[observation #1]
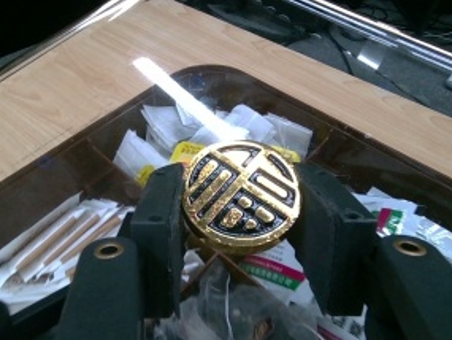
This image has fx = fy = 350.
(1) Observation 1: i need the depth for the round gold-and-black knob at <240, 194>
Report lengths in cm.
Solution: Around 9 centimeters.
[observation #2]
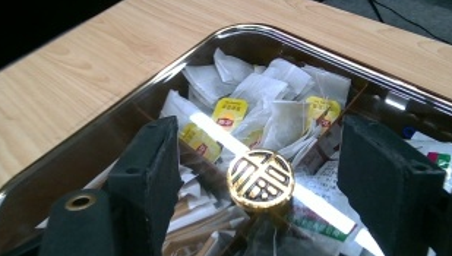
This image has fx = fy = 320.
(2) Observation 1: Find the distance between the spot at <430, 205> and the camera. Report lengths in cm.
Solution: Around 23 centimeters.
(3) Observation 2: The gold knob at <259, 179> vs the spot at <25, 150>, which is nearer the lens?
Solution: The gold knob at <259, 179>.
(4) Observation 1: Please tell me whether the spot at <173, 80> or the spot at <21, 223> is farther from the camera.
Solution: The spot at <173, 80>.
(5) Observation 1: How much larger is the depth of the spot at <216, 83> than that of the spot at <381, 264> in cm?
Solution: Around 22 centimeters.
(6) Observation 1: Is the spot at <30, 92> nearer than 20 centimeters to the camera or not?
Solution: No.
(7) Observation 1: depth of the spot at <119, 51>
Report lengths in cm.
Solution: Around 41 centimeters.
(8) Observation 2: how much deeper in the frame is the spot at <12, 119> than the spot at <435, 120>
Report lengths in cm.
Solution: Around 11 centimeters.
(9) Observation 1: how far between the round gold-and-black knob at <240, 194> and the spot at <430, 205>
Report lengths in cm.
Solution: Around 19 centimeters.
